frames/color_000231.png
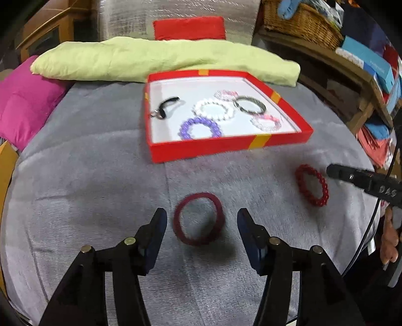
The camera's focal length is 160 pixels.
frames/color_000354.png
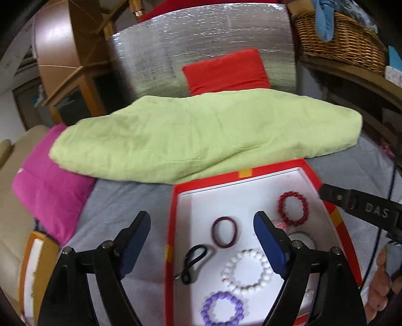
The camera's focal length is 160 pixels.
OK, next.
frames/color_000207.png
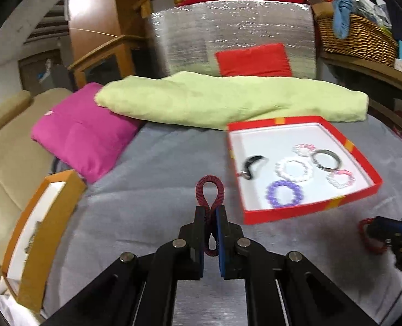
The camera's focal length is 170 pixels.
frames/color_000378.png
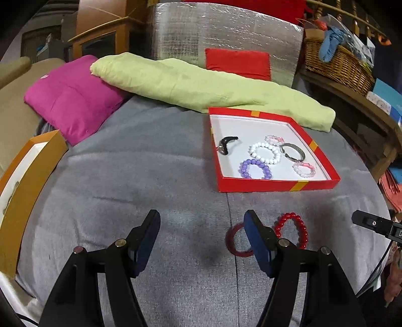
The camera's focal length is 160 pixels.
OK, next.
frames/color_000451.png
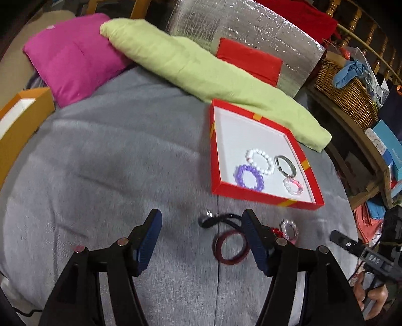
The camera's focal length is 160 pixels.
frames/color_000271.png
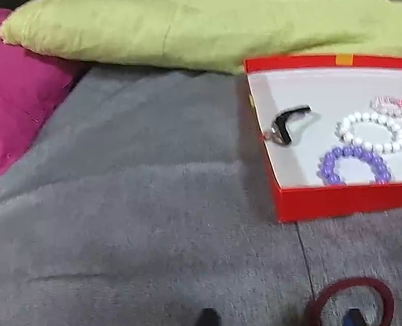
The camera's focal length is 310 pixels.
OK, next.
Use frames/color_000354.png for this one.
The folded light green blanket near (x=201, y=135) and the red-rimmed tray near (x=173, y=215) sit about 16.9 cm from each other.
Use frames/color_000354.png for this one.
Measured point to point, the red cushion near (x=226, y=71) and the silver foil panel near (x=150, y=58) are 41.7 cm apart.
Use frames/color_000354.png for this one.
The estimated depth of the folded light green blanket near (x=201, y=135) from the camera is 31.6 cm.
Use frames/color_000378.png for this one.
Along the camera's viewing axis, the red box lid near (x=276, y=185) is 21.6 cm out.
